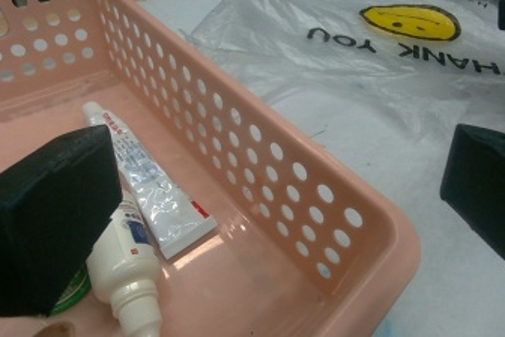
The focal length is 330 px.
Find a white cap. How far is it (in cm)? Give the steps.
Location: (139, 312)
Edges: (117, 315), (161, 315)
Apparent span = 161 − 117 = 44 px
True span ≈ 1.9 cm
Depth = focal length × true span ÷ apparent span = 330 × 1.9 ÷ 44 = 14.2 cm
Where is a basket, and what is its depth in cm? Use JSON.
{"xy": [301, 271], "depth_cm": 17.9}
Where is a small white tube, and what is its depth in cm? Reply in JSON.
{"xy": [179, 221], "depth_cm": 18.7}
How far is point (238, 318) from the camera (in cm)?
16.4
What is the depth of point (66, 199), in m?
0.064
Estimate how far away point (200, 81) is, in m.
0.179
